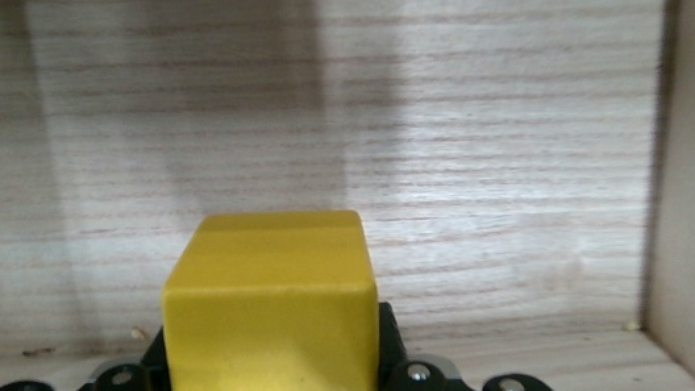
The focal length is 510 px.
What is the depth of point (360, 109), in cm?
19.2
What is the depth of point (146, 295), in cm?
21.0
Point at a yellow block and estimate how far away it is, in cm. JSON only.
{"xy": [270, 295], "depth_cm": 11.6}
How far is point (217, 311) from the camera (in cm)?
11.6
